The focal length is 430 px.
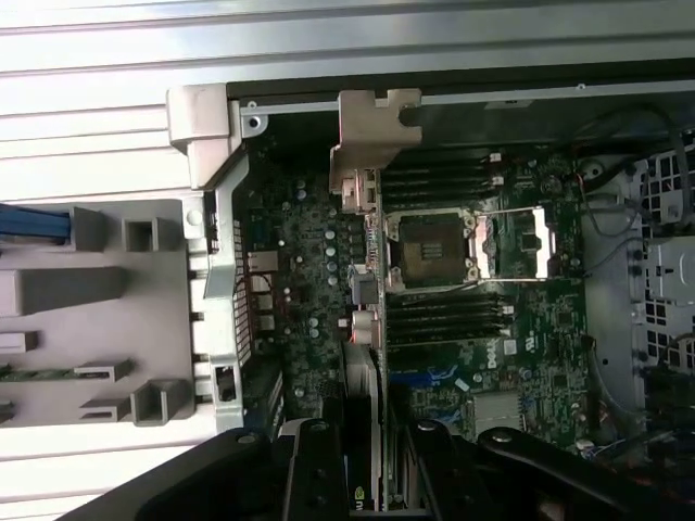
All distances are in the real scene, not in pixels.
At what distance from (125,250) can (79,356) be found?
12.4 centimetres

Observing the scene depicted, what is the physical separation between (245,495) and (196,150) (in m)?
0.195

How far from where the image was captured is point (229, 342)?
0.238m

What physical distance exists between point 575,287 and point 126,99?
45.7cm

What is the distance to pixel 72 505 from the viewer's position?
404 millimetres

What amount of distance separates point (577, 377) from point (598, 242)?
0.423 ft

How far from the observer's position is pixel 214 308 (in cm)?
23.8

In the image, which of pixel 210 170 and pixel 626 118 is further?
pixel 626 118

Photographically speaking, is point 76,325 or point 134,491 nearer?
point 134,491

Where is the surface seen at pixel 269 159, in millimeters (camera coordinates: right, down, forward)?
(-67, -93, 372)

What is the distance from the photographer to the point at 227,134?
235mm

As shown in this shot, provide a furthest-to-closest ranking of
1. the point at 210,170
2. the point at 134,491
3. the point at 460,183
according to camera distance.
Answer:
the point at 460,183
the point at 210,170
the point at 134,491

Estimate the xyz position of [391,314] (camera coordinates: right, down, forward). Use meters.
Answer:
(0.041, 0.044, 0.389)

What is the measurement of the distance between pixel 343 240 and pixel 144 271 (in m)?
0.189

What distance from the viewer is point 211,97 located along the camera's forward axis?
234 millimetres

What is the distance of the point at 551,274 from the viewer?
0.347 meters

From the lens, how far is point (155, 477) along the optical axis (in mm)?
84

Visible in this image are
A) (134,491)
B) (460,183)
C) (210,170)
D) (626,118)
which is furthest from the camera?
(460,183)

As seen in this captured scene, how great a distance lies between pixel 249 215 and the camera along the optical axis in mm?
371

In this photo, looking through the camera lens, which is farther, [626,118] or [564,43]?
[564,43]

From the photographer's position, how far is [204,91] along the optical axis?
0.768ft

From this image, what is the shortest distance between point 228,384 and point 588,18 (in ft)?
1.511

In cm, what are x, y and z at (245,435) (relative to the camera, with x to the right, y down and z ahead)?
(-2.4, 4.1, 10.2)
